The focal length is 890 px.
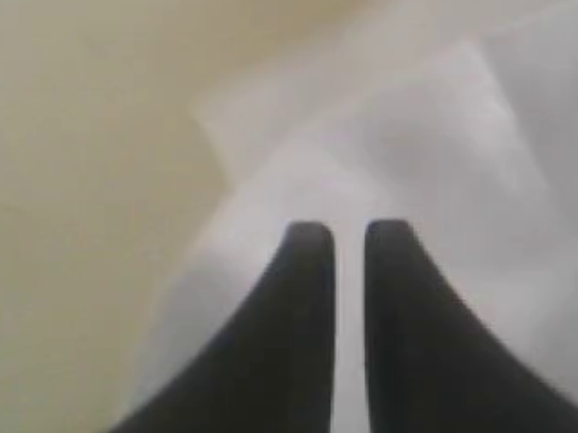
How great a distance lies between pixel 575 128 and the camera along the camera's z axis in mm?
179

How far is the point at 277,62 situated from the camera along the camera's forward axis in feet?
0.65

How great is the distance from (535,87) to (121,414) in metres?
0.12

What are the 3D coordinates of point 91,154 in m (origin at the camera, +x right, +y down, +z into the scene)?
(-0.047, -0.015, 0.215)

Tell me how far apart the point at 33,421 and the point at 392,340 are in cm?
14.9

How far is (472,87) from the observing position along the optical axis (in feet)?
0.61

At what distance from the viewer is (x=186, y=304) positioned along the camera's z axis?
0.21m

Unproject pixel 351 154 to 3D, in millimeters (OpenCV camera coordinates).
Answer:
(14, -14, 195)

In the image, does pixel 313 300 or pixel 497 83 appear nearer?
pixel 313 300

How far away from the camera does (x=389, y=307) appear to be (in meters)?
0.10

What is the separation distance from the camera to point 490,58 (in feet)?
0.61

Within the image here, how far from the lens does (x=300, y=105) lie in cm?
19.7

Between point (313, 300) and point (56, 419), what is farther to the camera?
point (56, 419)

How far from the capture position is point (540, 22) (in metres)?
0.18

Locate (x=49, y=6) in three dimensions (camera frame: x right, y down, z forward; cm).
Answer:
(-5.9, -5.2, 22.0)

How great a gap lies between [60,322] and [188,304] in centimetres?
3.3

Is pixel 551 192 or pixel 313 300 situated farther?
pixel 551 192

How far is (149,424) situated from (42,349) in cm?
15.1

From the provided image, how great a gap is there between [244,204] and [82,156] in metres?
0.04

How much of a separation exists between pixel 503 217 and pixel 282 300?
98 millimetres

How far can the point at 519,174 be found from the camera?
7.21 inches
